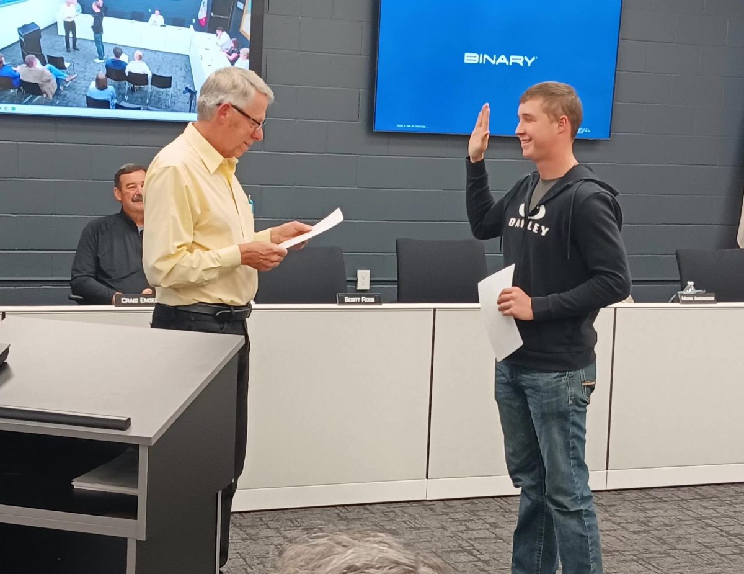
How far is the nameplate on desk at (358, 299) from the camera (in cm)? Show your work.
Edge pixels: (336, 299), (380, 298)
Real span ≈ 16.2 cm
Span in pixels = √((380 - 336)² + (299 - 298)²) = 44 px
Focal length ≈ 920 px
Distance = focal length × real span / span in pixels = 920 × 16.2 / 44 = 338.7 cm
